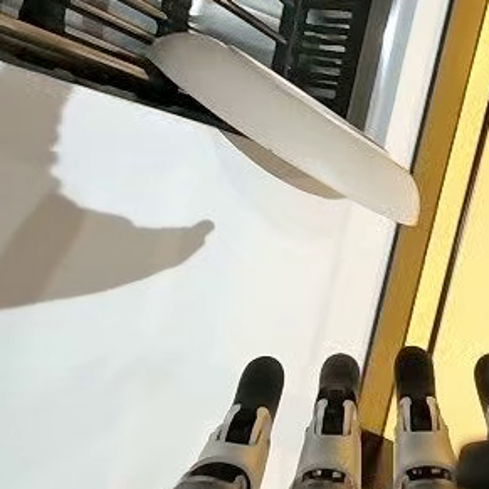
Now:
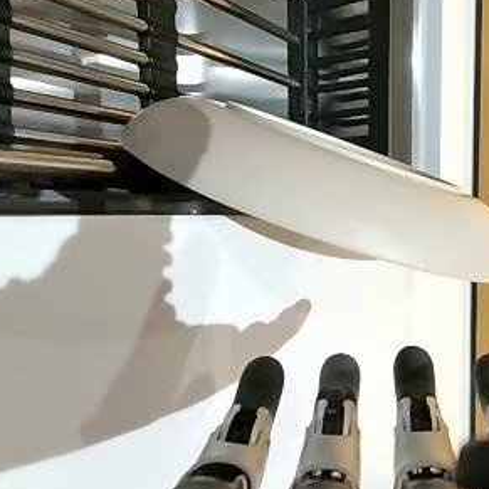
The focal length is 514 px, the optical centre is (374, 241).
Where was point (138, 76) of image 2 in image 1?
[160, 5]
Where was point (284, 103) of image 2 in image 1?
[269, 54]
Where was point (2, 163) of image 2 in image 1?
[81, 55]
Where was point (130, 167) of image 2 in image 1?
[158, 79]
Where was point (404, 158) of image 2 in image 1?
[358, 124]
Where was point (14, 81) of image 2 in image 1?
out of view
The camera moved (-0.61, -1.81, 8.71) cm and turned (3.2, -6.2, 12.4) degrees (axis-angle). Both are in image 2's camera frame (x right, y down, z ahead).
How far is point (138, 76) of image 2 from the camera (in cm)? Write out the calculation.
Same point in image 1: (160, 5)
Lens distortion: small
With the camera's turn undone = (160, 5) rotated by (-3.2, 6.2, -12.4) degrees = (187, 90)
Disparity in x = 187 − 138 = 49 px
Pixels from centre = 187 − 374 = -187 px
Depth = (focal length × move right − pixels from centre × move ahead) ÷ disparity = (514 × (-0.61) − (-187) × 8.71) ÷ 49 = (-313.54 − (-1628.77)) ÷ 49 = 1315.23 ÷ 49 = 26.8 cm
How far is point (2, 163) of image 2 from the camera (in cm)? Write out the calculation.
Same point in image 1: (81, 55)
Lens distortion: small
With the camera's turn undone = (81, 55) rotated by (-3.2, 6.2, -12.4) degrees = (127, 152)
Disparity in x = 127 − 2 = 125 px
Pixels from centre = 127 − 374 = -247 px
Depth = (focal length × move right − pixels from centre × move ahead) ÷ disparity = (514 × (-0.61) − (-247) × 8.71) ÷ 125 = (-313.54 − (-2151.37)) ÷ 125 = 1837.83 ÷ 125 = 14.7 cm
